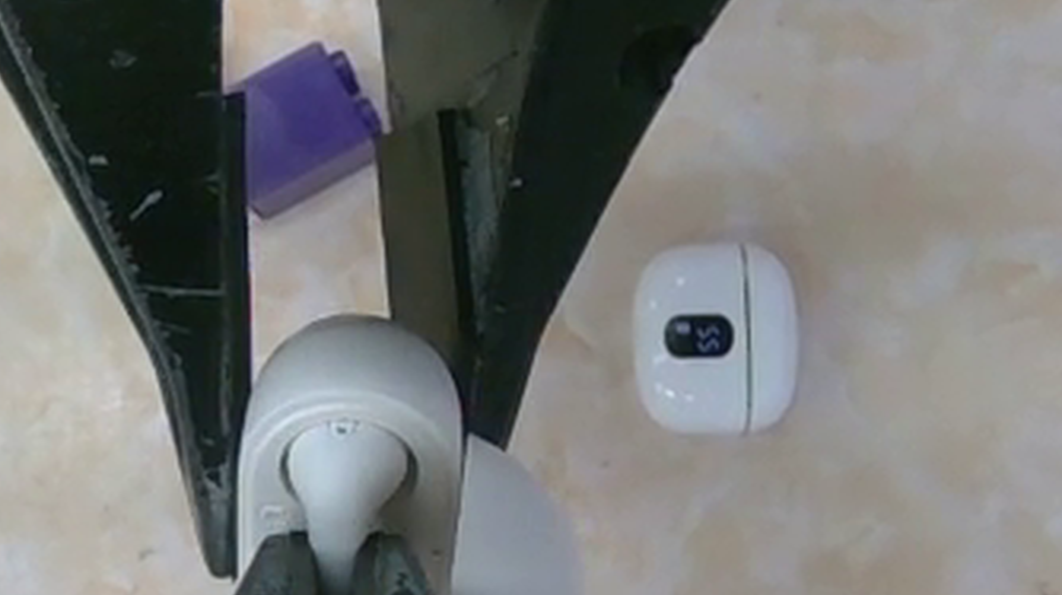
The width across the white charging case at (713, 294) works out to 0.045 m.
